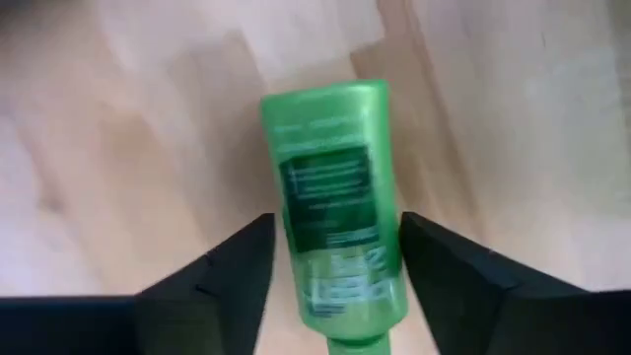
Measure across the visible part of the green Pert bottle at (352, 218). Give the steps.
Actual size ≈ 3.3 cm
Endpoints: (284, 225), (396, 215)
Apparent size = √((396 - 284)² + (225 - 215)²) = 112 px
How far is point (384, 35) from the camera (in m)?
0.109
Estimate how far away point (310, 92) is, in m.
0.084
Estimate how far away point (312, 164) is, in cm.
8.6
